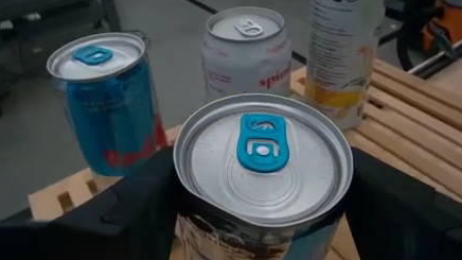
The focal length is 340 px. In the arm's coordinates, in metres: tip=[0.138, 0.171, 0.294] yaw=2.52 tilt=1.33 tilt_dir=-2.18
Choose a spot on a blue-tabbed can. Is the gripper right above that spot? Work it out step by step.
Blue-tabbed can: at (263, 162)
Going straight down, the gripper lands at: (266, 167)
Error right in the image ≈ -0.001 m
Error up in the image ≈ -0.013 m
Image right, in the arm's axes = (cos(yaw), sin(yaw)) = (cos(2.52), sin(2.52)) = (-0.813, 0.582)
Image up, in the arm's axes = (-sin(yaw), cos(yaw)) = (-0.582, -0.813)
Move = error right × image right + error up × image up = -0.001 × (-0.813, 0.582) + (-0.013) × (-0.582, -0.813) = (0.008, 0.010) m
Goal = tip + move = (0.138, 0.171) + (0.008, 0.010) = (0.146, 0.181) m
Length of the move = √(0.008² + 0.010²) = 0.013 m
Lined up (within 0.02 m)? 0.013 < 0.02, so yes
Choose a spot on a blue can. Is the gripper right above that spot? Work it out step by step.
Blue can: at (106, 104)
Going straight down, the gripper lands at: (266, 167)
Error right in the image ≈ -0.075 m
Error up in the image ≈ 0.064 m
Image right, in the arm's axes = (cos(yaw), sin(yaw)) = (cos(2.52), sin(2.52)) = (-0.813, 0.582)
Image up, in the arm's axes = (-sin(yaw), cos(yaw)) = (-0.582, -0.813)
Move = error right × image right + error up × image up = -0.075 × (-0.813, 0.582) + 0.064 × (-0.582, -0.813) = (0.024, -0.096) m
Goal = tip + move = (0.138, 0.171) + (0.024, -0.096) = (0.162, 0.075) m
Length of the move = √(0.024² + (-0.096)²) = 0.099 m
Lined up (within 0.02 m)? 0.099 ≥ 0.02, so no
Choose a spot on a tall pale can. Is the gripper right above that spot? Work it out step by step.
Tall pale can: at (350, 19)
Going straight down, the gripper lands at: (266, 167)
Error right in the image ≈ 0.073 m
Error up in the image ≈ 0.163 m
Image right, in the arm's axes = (cos(yaw), sin(yaw)) = (cos(2.52), sin(2.52)) = (-0.813, 0.582)
Image up, in the arm's axes = (-sin(yaw), cos(yaw)) = (-0.582, -0.813)
Move = error right × image right + error up × image up = 0.073 × (-0.813, 0.582) + 0.163 × (-0.582, -0.813) = (-0.154, -0.090) m
Goal = tip + move = (0.138, 0.171) + (-0.154, -0.090) = (-0.016, 0.081) m
Length of the move = √((-0.154)² + (-0.090)²) = 0.178 m
Lined up (within 0.02 m)? 0.178 ≥ 0.02, so no
